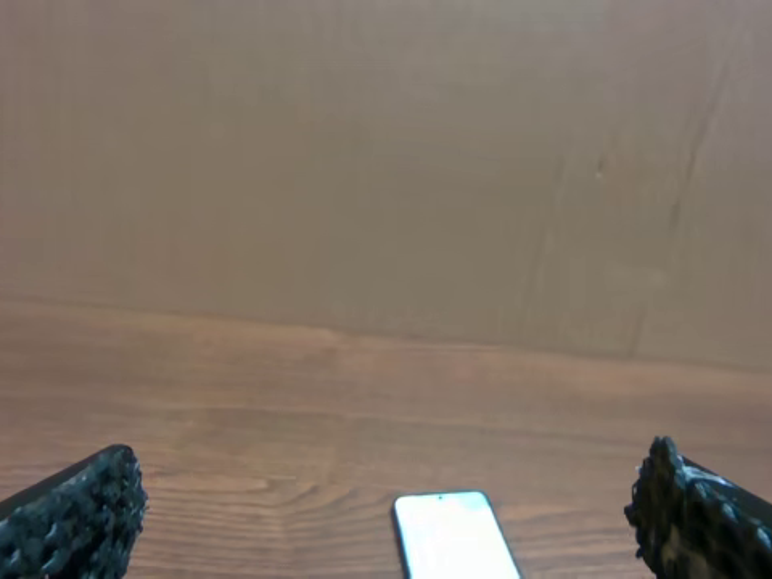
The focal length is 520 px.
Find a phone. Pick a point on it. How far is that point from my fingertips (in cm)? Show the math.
Where the fingertips would meet: at (393, 475), depth: about 9.5 cm
Phone: at (449, 529), depth: about 37.6 cm
Forward = object depth - fingertip depth = 37.6 - 9.5 = 28.1 cm
Right of the fingertips: about 3.8 cm
Down from the fingertips: about 13.9 cm
Distance = sqrt(forward^2 + right^2 + down^2) = sqrt(28.1^2 + 3.8^2 + 13.9^2) = 31.6 cm
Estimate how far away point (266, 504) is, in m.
0.390
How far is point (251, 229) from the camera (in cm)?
59.8
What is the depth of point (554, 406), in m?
0.545
